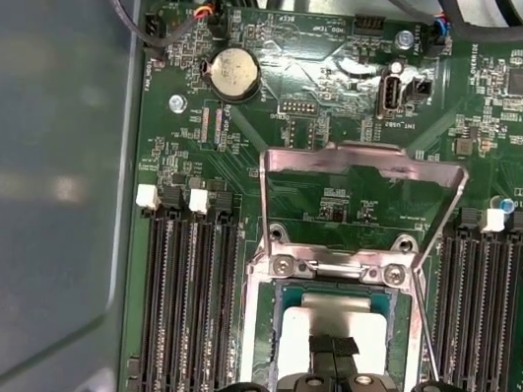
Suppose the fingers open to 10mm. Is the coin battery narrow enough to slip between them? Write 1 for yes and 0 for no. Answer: 0
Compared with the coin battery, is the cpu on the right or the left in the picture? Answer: Right.
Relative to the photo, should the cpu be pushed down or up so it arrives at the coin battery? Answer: Up.
